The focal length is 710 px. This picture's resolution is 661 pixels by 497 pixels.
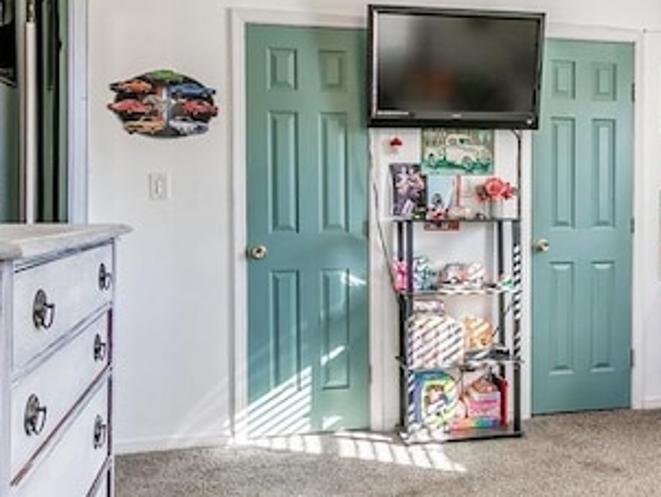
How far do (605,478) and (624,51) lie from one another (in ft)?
7.28

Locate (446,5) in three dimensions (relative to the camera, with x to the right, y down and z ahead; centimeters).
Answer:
(61, -126, 354)

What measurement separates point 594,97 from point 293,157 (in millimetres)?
1641

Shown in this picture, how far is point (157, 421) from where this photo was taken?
3570 millimetres

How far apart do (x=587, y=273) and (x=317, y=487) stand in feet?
5.91

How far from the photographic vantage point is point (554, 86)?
3.59 meters

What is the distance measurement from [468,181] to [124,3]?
1851mm

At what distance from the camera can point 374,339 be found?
3.62 meters

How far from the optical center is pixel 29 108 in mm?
2464

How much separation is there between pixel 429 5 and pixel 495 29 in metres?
0.38

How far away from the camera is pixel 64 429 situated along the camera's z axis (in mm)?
1166

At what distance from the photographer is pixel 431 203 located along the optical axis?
11.7 ft

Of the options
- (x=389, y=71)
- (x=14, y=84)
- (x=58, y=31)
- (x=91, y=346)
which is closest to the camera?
(x=91, y=346)

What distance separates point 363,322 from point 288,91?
1.20 meters

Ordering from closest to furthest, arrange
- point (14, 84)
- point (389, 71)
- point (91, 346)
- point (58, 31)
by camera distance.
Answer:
point (91, 346), point (58, 31), point (14, 84), point (389, 71)

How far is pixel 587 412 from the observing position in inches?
147

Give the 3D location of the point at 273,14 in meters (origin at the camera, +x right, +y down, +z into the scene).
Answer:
(-0.26, -1.14, 3.45)

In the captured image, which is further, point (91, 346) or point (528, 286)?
point (528, 286)

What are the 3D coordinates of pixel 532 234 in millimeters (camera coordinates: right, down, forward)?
(1081, -77, 3644)

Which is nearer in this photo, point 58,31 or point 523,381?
point 58,31

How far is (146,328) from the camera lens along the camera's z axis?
3.54m

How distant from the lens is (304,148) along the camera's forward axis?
3513mm

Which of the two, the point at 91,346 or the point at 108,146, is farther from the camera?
the point at 108,146
